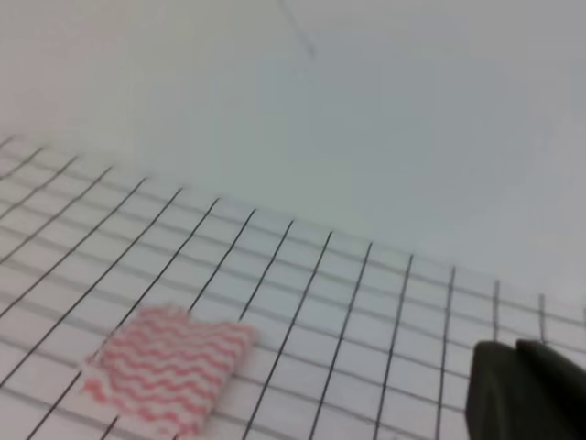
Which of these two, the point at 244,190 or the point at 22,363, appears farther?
the point at 244,190

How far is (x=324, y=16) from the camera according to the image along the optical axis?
48.3cm

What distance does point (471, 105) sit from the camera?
1.606 ft

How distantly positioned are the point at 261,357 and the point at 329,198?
0.212m

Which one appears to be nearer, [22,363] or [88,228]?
[22,363]

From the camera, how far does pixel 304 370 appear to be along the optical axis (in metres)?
0.445

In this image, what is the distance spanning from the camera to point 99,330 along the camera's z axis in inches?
17.41

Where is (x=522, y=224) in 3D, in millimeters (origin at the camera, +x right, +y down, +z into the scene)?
(232, -12, 544)

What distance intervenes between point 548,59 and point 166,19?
340 mm

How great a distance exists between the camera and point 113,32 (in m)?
0.561

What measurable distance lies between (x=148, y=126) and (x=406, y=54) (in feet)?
0.945

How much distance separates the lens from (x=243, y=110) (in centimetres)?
56.5

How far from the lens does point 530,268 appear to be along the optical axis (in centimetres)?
56.6

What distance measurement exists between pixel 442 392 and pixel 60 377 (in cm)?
29.7

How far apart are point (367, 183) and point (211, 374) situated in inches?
10.23

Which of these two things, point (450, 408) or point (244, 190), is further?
point (244, 190)

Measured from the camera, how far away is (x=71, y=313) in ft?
1.487

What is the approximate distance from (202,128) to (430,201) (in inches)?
9.80

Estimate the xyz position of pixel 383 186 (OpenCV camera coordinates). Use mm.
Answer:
(102, -51, 566)

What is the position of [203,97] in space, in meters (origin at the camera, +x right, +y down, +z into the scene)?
(-0.081, -0.142, 0.571)

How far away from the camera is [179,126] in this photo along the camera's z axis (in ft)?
1.973
